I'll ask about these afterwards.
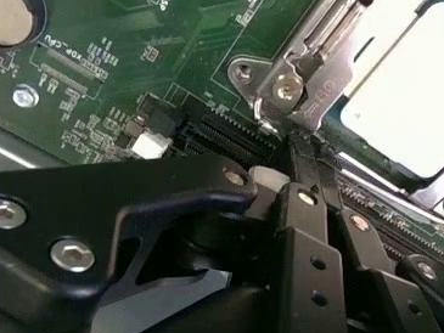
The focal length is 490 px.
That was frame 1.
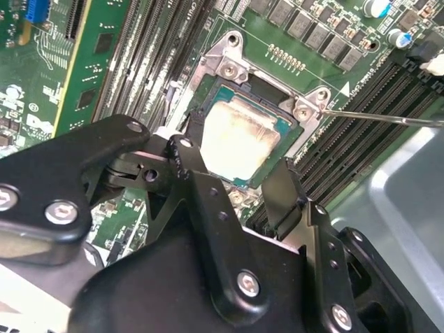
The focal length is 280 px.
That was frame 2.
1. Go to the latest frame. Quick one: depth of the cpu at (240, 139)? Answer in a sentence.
I'd estimate 157 mm.
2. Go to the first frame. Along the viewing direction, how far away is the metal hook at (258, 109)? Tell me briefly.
About 144 mm from the camera.
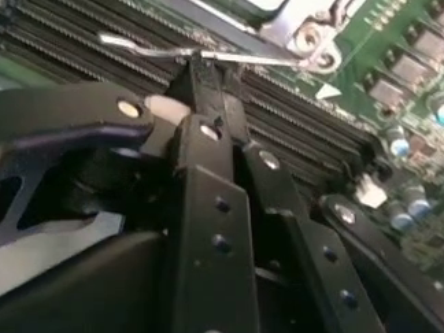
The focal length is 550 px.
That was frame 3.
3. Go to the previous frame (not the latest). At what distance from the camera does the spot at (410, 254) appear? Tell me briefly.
138 mm, roughly.
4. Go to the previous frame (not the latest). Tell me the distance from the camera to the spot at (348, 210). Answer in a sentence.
The camera is 185 mm from the spot at (348, 210).
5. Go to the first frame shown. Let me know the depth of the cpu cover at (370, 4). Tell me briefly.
Somewhere near 123 mm.
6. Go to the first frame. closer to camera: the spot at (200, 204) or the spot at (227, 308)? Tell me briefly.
the spot at (227, 308)
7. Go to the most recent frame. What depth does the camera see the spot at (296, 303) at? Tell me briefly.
89 mm.
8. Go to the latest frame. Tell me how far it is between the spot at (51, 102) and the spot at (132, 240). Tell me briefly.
Close to 31 mm.
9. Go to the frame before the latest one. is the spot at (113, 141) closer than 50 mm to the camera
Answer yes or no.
no
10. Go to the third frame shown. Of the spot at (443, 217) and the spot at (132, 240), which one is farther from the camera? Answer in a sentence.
That's the spot at (443, 217).
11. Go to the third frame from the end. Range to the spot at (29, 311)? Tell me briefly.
Somewhere near 69 mm.
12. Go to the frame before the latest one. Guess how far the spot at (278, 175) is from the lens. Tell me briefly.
Approximately 144 mm.
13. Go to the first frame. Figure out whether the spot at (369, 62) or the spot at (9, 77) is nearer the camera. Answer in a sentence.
It looks like the spot at (369, 62) is nearer.
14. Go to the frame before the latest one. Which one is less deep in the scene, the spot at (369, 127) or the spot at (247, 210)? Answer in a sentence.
The spot at (369, 127) is closer.
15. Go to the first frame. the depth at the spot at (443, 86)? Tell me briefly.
Roughly 130 mm from the viewpoint.
